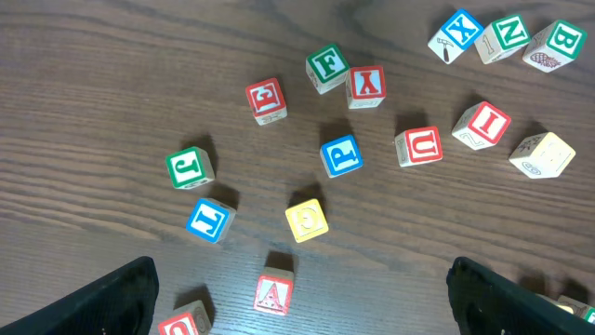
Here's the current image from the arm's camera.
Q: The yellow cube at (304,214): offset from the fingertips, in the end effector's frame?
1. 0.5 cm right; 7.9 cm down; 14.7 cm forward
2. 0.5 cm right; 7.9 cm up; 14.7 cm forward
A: 1. 0.5 cm right; 7.9 cm down; 14.7 cm forward
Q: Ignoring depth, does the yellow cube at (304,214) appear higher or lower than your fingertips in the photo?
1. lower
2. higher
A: 2. higher
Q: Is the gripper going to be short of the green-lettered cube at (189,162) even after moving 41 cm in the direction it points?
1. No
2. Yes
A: 1. No
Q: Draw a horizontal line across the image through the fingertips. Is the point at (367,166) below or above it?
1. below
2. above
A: 2. above
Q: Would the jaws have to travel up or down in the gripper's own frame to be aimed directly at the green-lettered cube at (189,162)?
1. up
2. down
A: 2. down
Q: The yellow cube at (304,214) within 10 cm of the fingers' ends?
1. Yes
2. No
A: 2. No
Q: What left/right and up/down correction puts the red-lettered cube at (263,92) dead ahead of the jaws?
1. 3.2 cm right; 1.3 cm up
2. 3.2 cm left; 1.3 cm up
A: 2. 3.2 cm left; 1.3 cm up
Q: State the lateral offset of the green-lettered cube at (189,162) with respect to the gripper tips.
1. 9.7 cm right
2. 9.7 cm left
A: 2. 9.7 cm left
